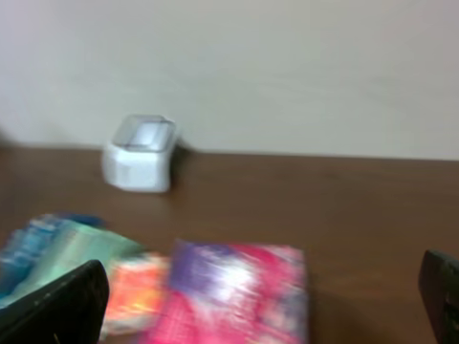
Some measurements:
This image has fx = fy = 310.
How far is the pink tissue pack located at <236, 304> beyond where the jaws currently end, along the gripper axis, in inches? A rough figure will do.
4 inches.
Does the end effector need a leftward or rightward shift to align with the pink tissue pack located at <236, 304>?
Left.
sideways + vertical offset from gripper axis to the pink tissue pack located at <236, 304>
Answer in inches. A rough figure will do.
1 inch left and 5 inches down.
